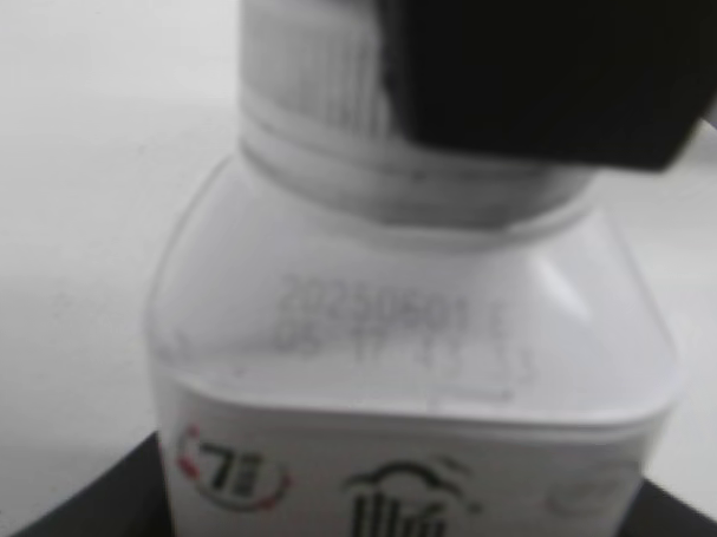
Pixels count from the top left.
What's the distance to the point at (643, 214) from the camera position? 27.5cm
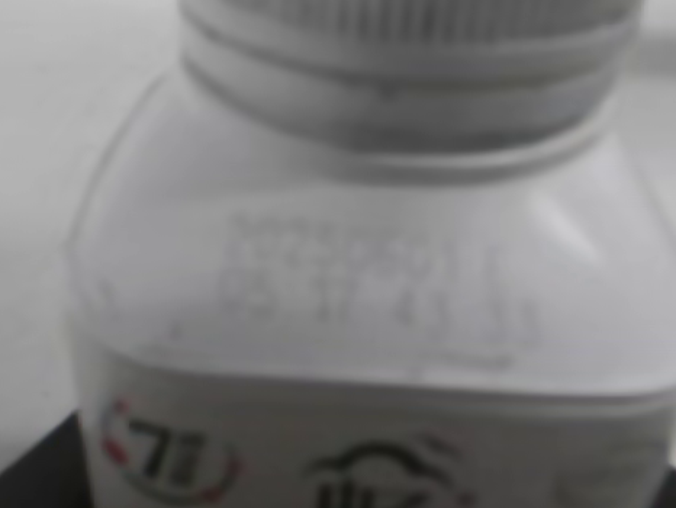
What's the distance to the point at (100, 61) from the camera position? 29.2cm
